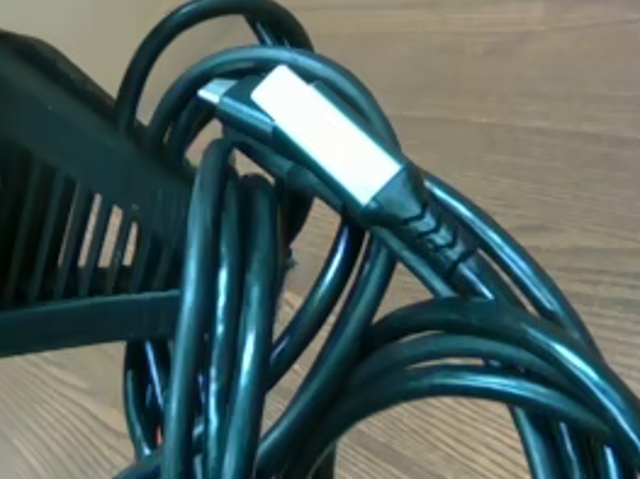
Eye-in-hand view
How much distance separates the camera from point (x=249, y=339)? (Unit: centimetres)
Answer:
13.0 cm or so.
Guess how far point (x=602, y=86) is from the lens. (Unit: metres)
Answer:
Approximately 0.643 m.
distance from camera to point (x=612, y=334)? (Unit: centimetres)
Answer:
47.5 cm or so.
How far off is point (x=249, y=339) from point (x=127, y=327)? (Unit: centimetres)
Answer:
They're about 3.9 cm apart.
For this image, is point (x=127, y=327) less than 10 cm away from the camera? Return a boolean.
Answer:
False
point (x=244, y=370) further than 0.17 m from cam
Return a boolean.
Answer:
False
